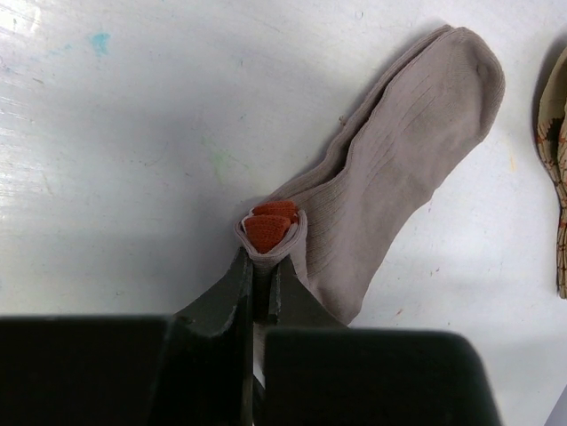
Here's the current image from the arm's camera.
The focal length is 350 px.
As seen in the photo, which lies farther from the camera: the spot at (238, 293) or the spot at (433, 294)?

The spot at (433, 294).

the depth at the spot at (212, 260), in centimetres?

15.7 cm.

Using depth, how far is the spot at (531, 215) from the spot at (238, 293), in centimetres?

30.1 cm.

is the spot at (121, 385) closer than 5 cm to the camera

Yes.

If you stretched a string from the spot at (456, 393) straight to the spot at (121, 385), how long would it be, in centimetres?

3.0 cm.

